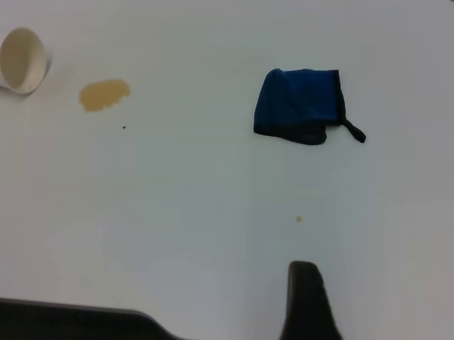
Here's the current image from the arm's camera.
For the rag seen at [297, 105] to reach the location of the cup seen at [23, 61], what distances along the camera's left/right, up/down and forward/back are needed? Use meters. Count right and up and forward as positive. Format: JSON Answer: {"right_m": -0.395, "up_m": 0.070, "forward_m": 0.036}
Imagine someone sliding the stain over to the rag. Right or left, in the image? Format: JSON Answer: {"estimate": "right"}
